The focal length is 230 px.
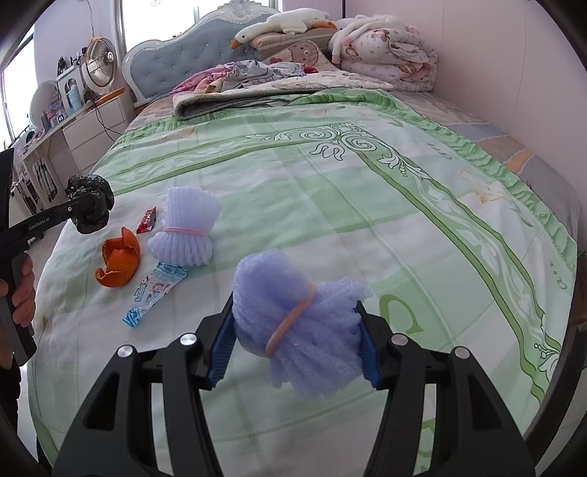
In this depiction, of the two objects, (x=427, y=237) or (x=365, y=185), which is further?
(x=365, y=185)

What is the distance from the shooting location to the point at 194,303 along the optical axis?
0.574 feet

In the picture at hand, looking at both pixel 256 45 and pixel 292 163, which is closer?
pixel 292 163

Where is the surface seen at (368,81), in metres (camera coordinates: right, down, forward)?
(0.329, -0.697, 0.788)

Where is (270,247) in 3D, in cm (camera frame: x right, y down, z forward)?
(-2.4, 0.9, 21.8)

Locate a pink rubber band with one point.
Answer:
[290,323]

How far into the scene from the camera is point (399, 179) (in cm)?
30.6

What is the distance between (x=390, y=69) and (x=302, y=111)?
86.5 centimetres

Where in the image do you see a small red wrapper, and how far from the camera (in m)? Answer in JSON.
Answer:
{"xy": [148, 220], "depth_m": 0.243}

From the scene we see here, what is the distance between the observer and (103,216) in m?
0.21

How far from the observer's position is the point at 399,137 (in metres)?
0.43

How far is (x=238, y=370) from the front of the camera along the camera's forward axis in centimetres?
13.7

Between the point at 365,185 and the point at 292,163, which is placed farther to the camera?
the point at 292,163

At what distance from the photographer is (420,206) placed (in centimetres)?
26.4

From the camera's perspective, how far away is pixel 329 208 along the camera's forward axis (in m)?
0.26

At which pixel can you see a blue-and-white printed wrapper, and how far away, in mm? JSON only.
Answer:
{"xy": [156, 292], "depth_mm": 175}

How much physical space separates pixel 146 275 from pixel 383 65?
1.39m

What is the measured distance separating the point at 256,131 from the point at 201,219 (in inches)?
12.63

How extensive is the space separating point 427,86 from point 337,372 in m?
1.67

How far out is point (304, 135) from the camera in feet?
1.35
